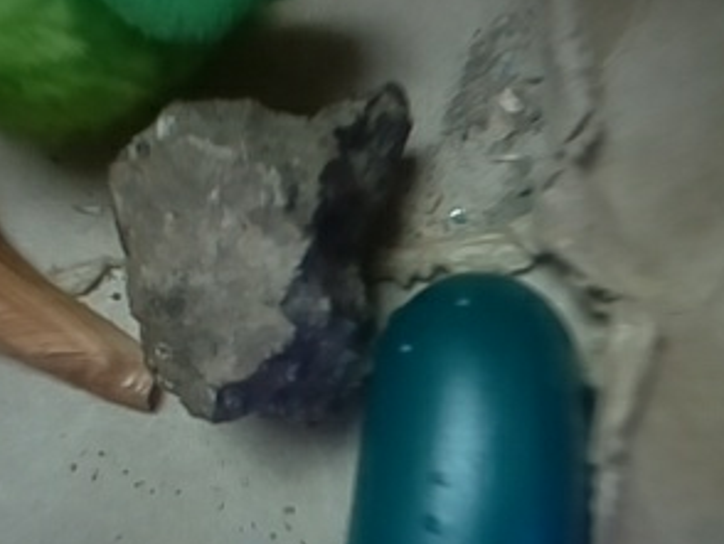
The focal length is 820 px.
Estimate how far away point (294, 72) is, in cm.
10.6
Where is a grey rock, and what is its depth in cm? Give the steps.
Pixel: (254, 208)
Edges: (255, 104), (284, 416)
Apparent span = √((284 - 255)² + (416 - 104)²) = 313 px
Actual span ≈ 3.2 cm
Depth = focal length · actual span / apparent span = 820 · 3.2 / 313 = 8.4 cm
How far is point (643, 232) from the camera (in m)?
0.095
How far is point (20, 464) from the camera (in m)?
0.103
